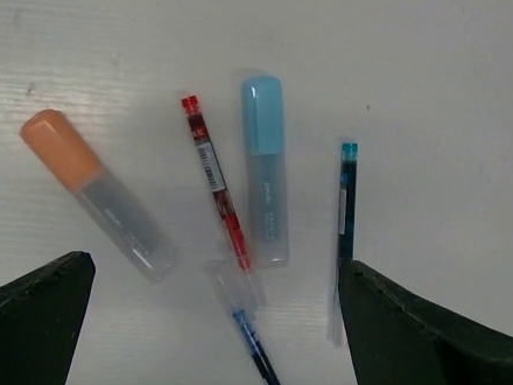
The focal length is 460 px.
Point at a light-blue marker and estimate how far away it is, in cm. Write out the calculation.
Position in the image: (265, 165)
Edges: (260, 75), (268, 265)
Size in the image = sqrt((268 - 260)**2 + (265 - 75)**2) = 190 px
Physical size ~ 11.9 cm
Distance from the camera = focal length * physical size / size in the image = 460 * 11.9 / 190 = 28.8 cm
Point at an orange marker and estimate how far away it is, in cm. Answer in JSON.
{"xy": [92, 191], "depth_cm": 26.6}
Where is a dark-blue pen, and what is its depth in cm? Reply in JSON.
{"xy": [346, 200], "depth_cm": 30.0}
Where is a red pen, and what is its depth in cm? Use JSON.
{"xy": [216, 179], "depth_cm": 27.6}
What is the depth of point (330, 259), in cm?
30.9
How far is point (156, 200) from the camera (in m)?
0.278
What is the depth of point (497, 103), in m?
0.313
